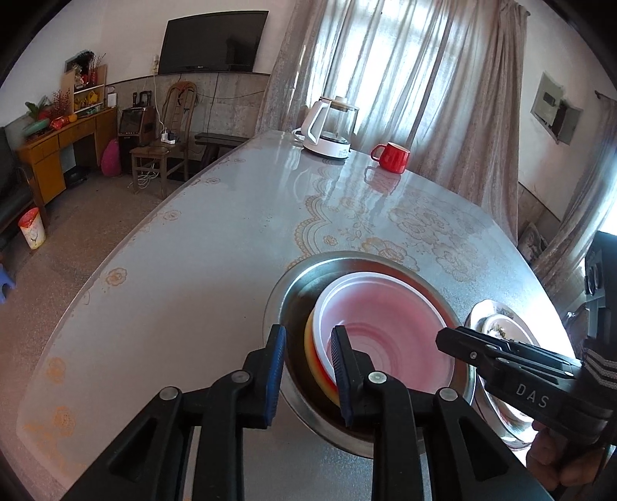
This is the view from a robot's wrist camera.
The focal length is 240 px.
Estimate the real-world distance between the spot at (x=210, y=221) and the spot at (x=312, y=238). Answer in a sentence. Taking depth into account, the spot at (x=210, y=221) and the spot at (x=312, y=238) are 135 mm apart.
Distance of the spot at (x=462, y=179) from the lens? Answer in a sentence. From the lens, the spot at (x=462, y=179) is about 1429 mm away.
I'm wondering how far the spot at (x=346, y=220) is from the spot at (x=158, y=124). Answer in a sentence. The vector from the spot at (x=158, y=124) to the spot at (x=346, y=220) has a length of 2305 mm.
